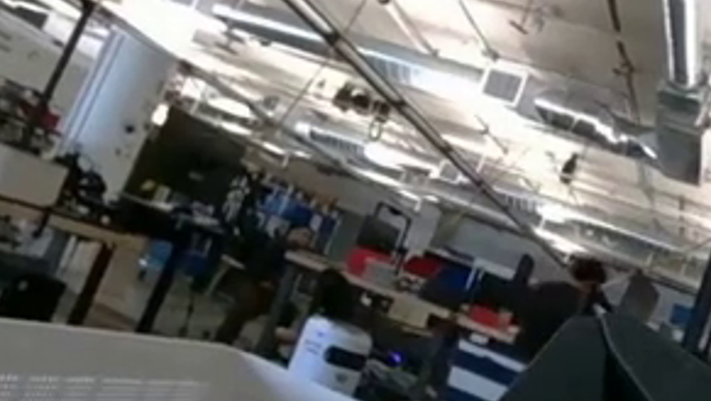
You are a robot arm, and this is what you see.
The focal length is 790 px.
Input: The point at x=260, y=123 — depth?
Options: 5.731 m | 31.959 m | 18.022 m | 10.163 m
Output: 5.731 m
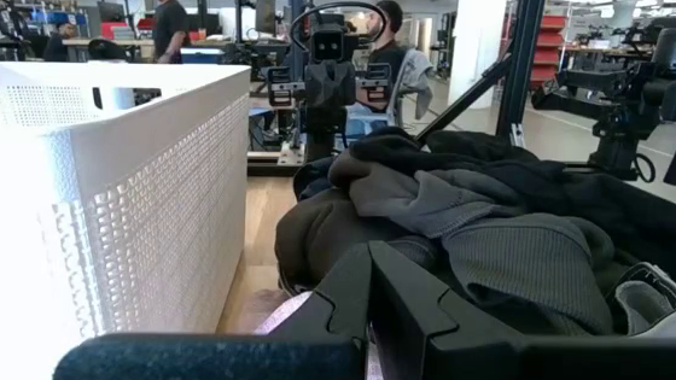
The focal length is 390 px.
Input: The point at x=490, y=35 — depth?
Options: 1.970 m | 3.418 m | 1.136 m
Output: 3.418 m
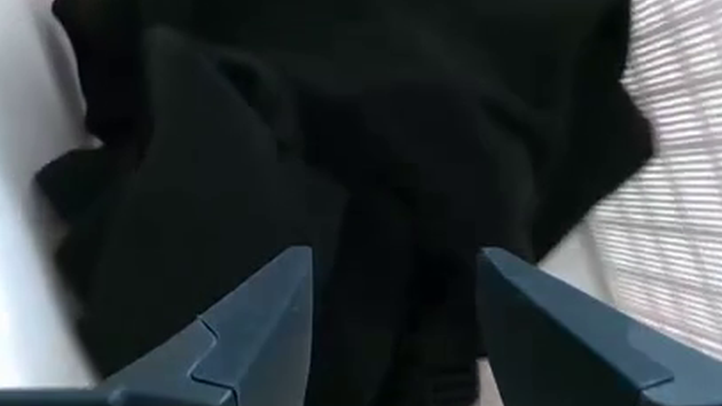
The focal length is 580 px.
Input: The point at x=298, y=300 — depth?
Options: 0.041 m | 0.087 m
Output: 0.087 m
